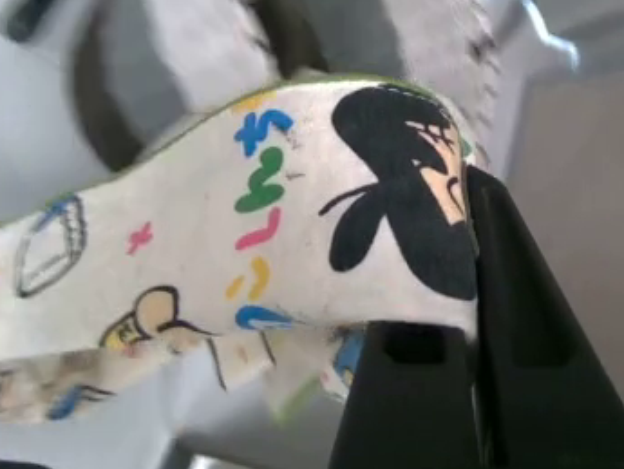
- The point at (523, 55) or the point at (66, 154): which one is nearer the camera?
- the point at (66, 154)
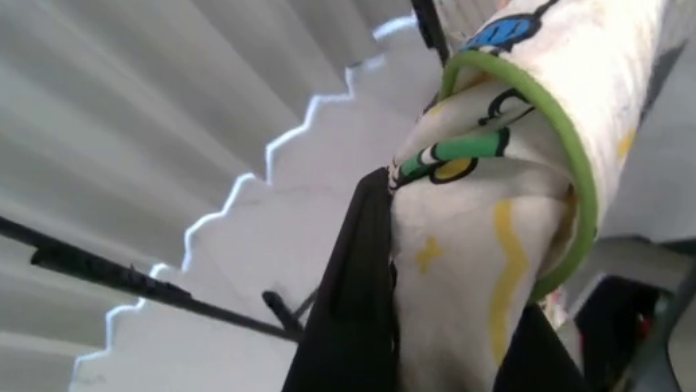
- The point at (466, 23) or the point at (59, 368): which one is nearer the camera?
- the point at (466, 23)
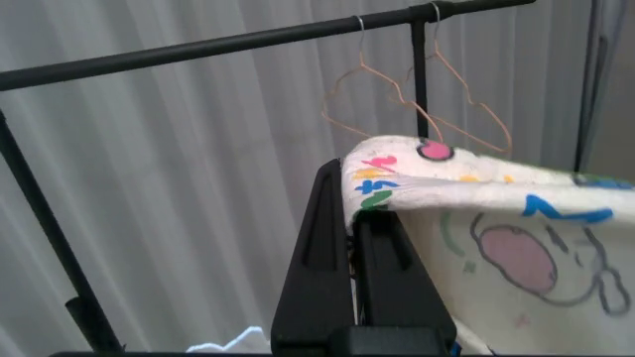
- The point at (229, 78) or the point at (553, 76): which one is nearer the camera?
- the point at (229, 78)
